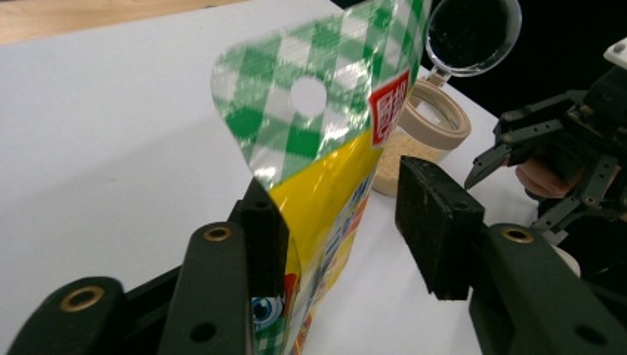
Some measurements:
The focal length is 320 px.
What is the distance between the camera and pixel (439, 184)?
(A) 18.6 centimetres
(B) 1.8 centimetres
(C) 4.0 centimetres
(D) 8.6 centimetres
D

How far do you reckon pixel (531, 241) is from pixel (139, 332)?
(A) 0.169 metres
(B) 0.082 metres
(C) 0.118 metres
B

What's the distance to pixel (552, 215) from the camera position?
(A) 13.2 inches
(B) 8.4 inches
B

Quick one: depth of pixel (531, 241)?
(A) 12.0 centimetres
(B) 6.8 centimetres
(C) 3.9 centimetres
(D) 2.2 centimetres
B

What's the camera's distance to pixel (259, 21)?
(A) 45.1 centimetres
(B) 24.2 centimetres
A

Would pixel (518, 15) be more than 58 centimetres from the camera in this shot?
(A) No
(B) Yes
A

